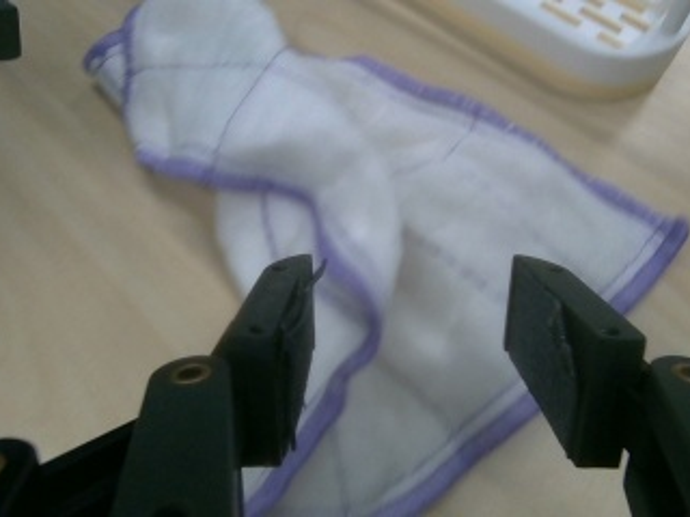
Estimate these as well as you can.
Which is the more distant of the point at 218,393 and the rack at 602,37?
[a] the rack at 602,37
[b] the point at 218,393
a

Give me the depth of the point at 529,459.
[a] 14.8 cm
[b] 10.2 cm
a

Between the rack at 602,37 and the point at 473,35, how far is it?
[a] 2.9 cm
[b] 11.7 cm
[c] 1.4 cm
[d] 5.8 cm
d

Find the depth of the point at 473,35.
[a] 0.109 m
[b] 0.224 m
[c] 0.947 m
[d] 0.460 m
b

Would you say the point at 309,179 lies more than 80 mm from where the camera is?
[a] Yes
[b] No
a

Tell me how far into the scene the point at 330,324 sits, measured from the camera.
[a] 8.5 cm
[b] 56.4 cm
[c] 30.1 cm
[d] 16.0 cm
d

